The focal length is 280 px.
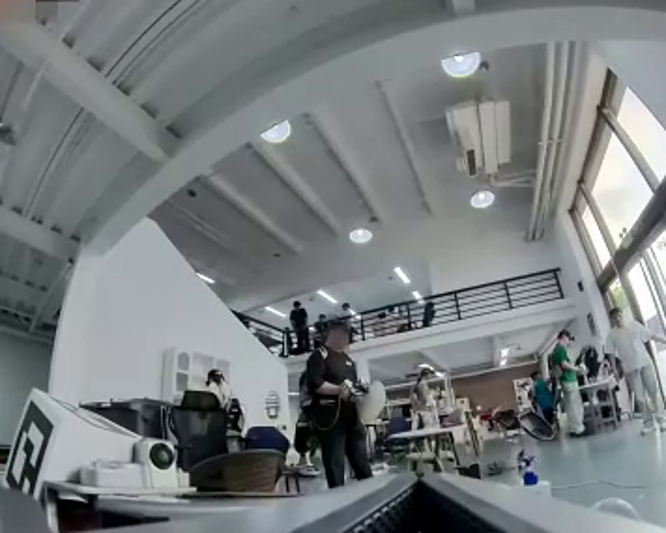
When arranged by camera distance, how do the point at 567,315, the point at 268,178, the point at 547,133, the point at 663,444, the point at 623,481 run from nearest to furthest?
the point at 623,481
the point at 663,444
the point at 547,133
the point at 567,315
the point at 268,178

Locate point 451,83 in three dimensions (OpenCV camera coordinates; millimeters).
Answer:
(1717, -3141, 4223)

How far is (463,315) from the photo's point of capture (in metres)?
5.846

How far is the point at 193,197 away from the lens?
21.100 ft

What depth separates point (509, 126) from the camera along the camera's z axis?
13.390 ft

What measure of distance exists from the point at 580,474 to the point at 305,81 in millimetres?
3270

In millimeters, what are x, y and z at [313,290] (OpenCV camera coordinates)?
(-541, 646, 7921)

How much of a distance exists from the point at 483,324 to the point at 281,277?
558.5 centimetres

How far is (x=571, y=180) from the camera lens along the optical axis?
3959 millimetres

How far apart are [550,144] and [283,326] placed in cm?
805.4

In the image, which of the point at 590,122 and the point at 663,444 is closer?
the point at 663,444

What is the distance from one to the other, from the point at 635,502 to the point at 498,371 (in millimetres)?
6068

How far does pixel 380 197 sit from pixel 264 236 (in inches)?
120.34

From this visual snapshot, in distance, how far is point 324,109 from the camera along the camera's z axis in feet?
16.821

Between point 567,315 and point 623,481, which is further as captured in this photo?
point 567,315

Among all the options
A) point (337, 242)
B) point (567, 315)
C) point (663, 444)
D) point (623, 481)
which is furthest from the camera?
point (337, 242)

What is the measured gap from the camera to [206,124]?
66.84 inches

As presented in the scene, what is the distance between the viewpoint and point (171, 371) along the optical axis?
346.0cm

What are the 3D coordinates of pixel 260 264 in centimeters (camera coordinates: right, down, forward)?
(-206.2, -8.2, 853.0)

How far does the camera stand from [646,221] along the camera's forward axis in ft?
7.062

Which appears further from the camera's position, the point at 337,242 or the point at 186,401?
the point at 337,242

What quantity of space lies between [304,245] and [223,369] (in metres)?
4.527

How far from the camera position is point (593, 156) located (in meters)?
3.254
